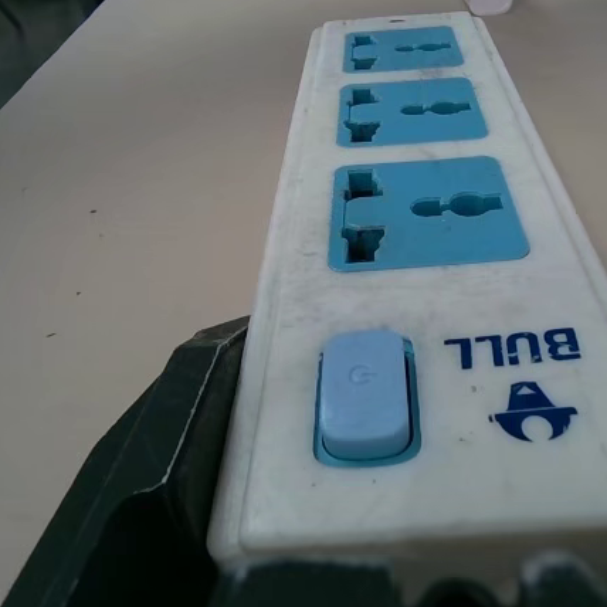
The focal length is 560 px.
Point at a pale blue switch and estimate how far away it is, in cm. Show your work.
Position in the image: (363, 397)
Opposite edges: (316, 396), (411, 396)
Apparent size = 411 − 316 = 95 px
True size ≈ 1.1 cm
Distance from the camera = focal length × true size ÷ apparent size = 560 × 1.1 ÷ 95 = 6.5 cm
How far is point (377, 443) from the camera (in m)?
0.06
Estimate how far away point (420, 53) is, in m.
0.16
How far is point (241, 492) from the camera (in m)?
0.06
